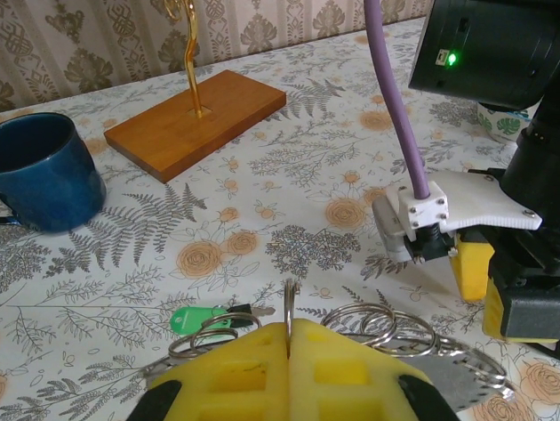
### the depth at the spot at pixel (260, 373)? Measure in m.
0.071 meters

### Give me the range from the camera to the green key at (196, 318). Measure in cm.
26.8 centimeters

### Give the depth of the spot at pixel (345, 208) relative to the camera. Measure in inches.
13.8 inches

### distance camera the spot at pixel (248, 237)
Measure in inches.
13.0 inches

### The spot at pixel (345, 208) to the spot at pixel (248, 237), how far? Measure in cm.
10.2 centimeters

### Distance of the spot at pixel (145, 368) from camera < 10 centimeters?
No

